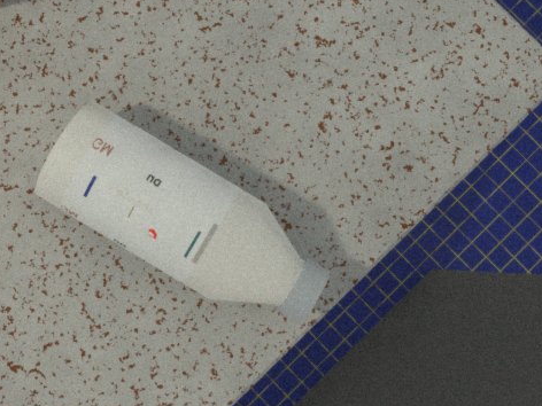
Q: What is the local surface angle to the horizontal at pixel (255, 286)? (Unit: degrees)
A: 41
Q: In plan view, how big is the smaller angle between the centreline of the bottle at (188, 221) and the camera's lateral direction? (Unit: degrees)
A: 31
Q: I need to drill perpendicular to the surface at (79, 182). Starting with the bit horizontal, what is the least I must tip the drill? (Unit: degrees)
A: 65
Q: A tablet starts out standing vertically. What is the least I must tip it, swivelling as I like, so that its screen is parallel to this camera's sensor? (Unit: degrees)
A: 85
